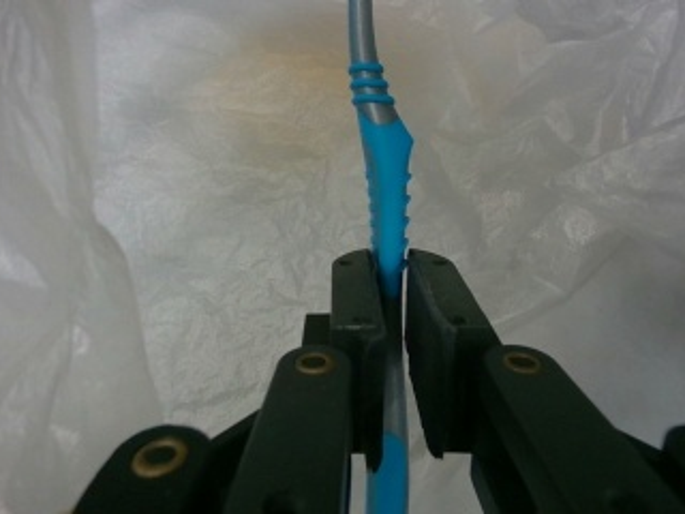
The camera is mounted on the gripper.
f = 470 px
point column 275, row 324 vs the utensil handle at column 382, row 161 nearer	the utensil handle at column 382, row 161
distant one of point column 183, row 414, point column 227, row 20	point column 227, row 20
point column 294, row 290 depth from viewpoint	18.1 cm
